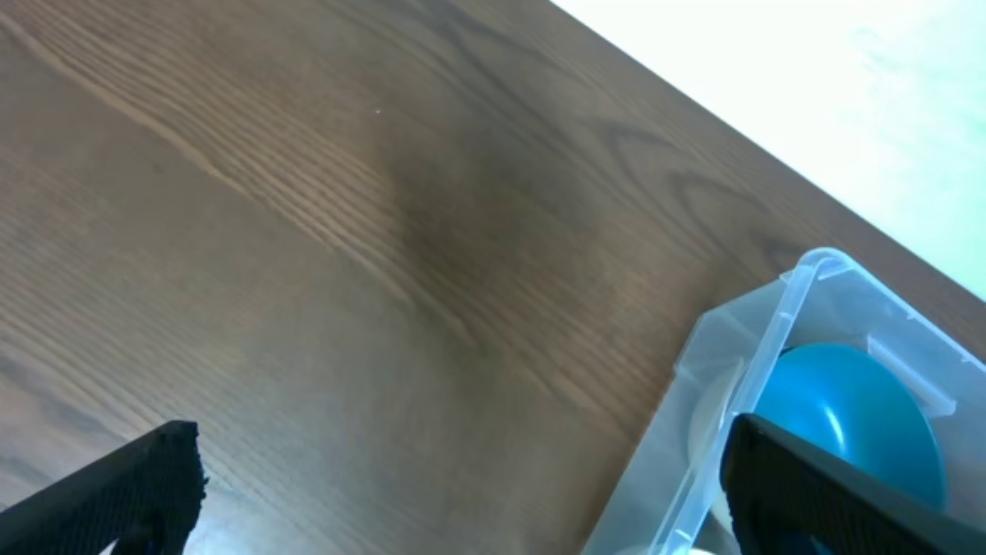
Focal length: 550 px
Does the container seen at column 826, row 303 sit on the left-hand side of the gripper in this picture?
Answer:
No.
How much farther forward along the tool axis is the container seen at column 826, row 303 than the fingertips? Use a full sentence.
Answer:
Measured along the approach axis, the fingertips are short of the container seen at column 826, row 303 by 27.9 centimeters.
